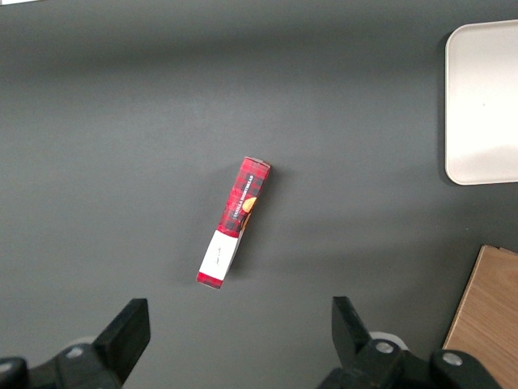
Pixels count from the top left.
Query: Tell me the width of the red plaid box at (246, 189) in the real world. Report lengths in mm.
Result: 41 mm
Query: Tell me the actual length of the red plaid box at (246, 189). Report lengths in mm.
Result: 217 mm
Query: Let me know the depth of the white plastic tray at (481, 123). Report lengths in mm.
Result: 525 mm
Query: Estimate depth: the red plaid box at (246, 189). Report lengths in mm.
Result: 471 mm
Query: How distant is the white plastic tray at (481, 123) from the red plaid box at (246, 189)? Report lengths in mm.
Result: 413 mm
